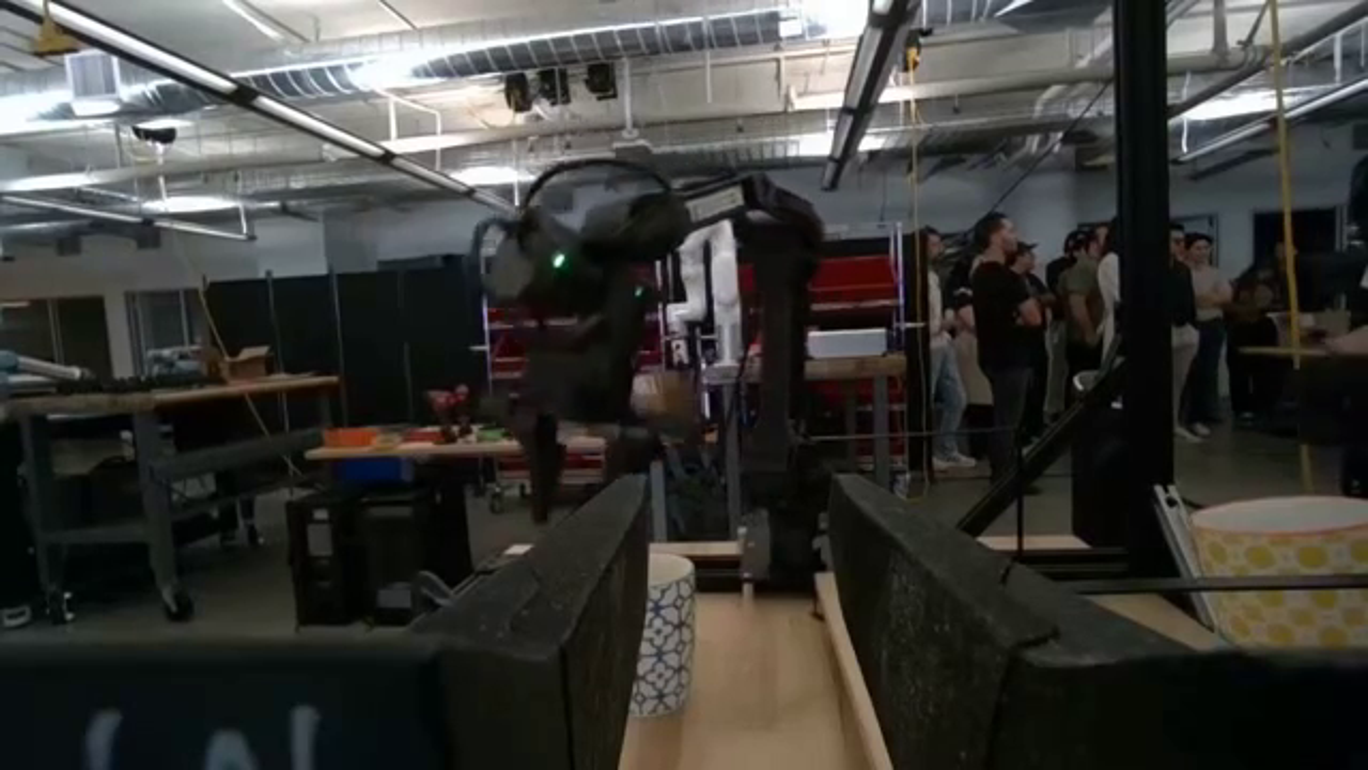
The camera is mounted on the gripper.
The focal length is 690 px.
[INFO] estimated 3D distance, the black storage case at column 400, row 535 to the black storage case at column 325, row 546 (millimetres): 322
